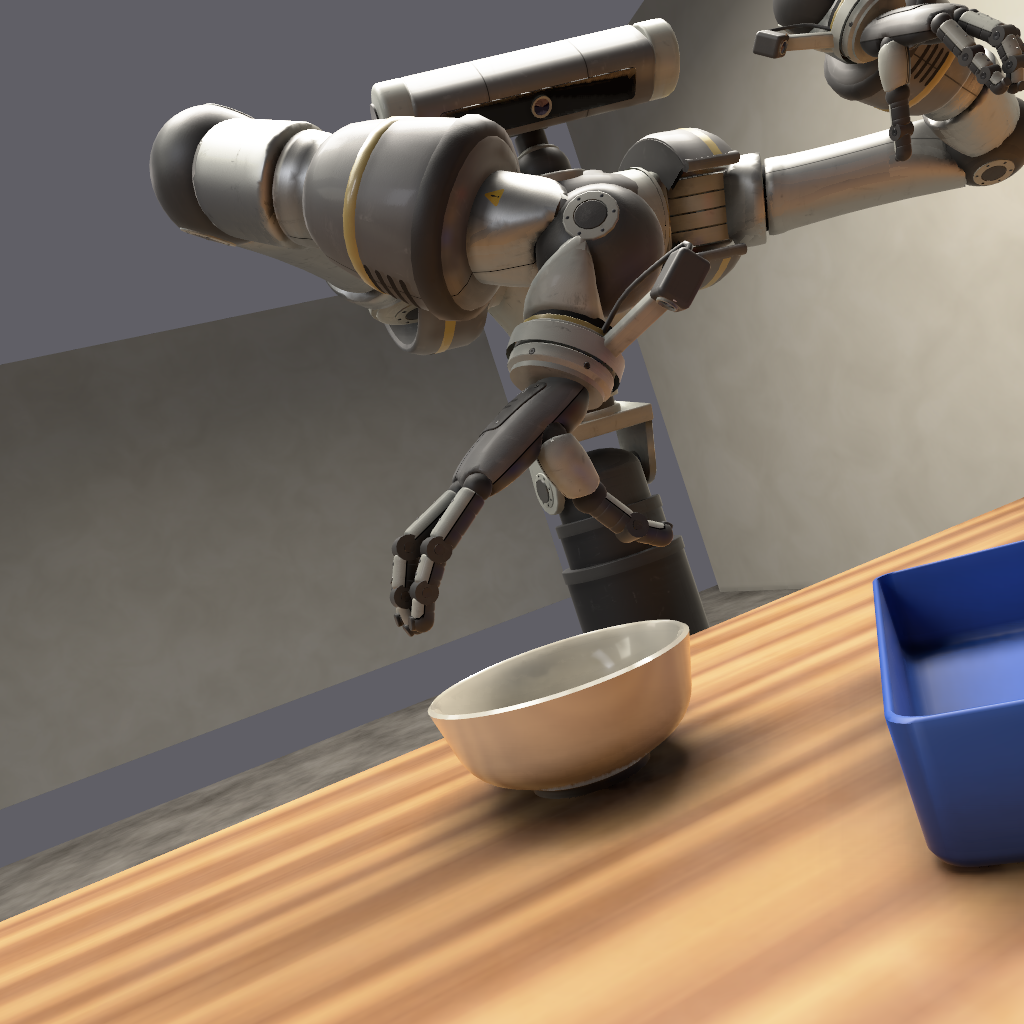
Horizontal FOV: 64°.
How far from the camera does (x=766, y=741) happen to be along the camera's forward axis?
37.6 centimetres

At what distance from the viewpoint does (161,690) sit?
663.5 cm

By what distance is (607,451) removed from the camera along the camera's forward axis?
1.05 metres

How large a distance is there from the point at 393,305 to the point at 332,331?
22.471 ft

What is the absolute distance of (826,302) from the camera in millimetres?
3873

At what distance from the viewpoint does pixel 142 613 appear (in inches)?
261.98

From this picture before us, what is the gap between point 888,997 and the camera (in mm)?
191

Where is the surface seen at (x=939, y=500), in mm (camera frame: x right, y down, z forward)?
(1876, -50, 3619)

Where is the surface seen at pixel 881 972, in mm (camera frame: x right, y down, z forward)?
(90, 112, 200)

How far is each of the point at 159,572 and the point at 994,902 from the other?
7.19m

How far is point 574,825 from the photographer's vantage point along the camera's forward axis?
351 mm

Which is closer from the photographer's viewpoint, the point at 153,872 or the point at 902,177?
the point at 153,872

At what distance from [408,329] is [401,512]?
21.360 ft

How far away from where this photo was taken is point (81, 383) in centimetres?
670.2

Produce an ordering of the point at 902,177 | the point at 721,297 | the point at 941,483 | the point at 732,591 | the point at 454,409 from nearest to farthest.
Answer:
the point at 902,177, the point at 941,483, the point at 721,297, the point at 732,591, the point at 454,409

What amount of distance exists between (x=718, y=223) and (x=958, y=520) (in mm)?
3069

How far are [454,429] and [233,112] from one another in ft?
23.43

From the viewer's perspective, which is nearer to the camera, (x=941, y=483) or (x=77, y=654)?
(x=941, y=483)

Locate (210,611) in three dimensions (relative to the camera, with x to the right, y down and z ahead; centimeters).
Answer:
(-249.4, 82.3, 682.2)

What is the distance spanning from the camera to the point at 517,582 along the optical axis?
7721 millimetres

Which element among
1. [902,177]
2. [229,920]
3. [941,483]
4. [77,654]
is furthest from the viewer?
[77,654]

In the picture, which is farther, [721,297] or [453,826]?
[721,297]

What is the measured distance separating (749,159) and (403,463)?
6.62 metres
